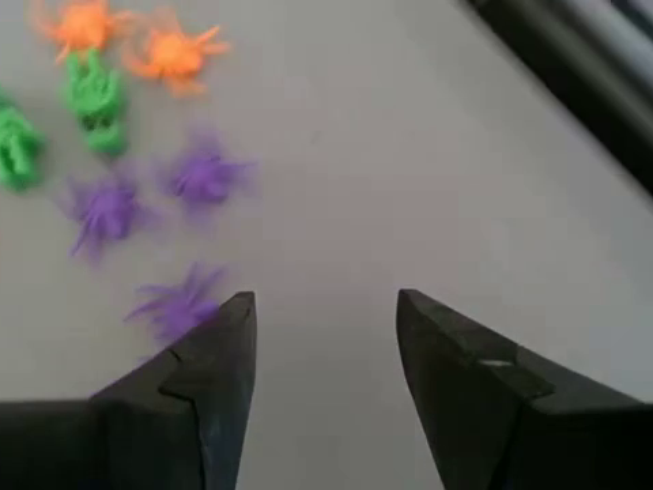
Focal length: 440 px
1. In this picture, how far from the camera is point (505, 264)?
It's about 5.6 inches away.
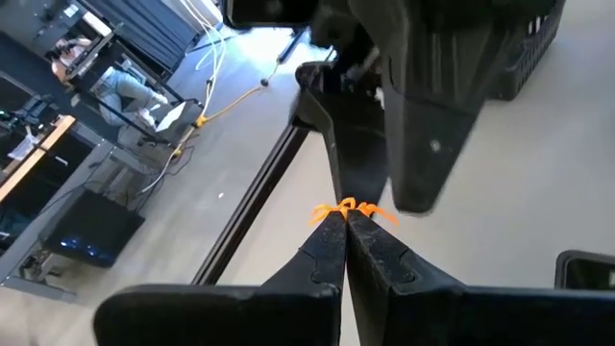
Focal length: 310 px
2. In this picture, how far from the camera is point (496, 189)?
It's about 10.0 inches away.
